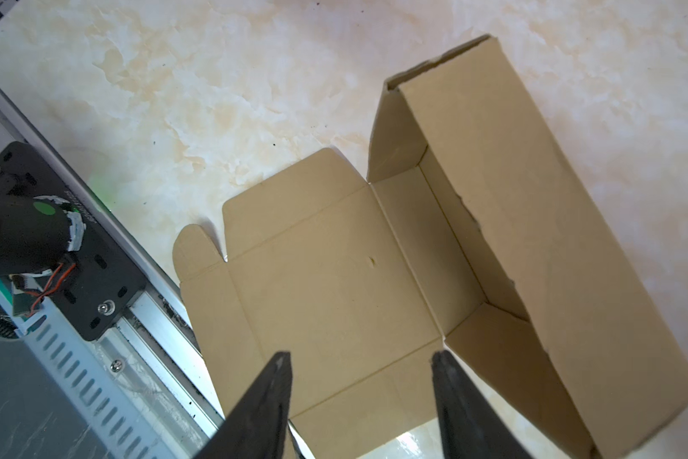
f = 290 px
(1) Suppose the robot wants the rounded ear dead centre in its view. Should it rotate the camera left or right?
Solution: left
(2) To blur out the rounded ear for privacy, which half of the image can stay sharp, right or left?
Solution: right
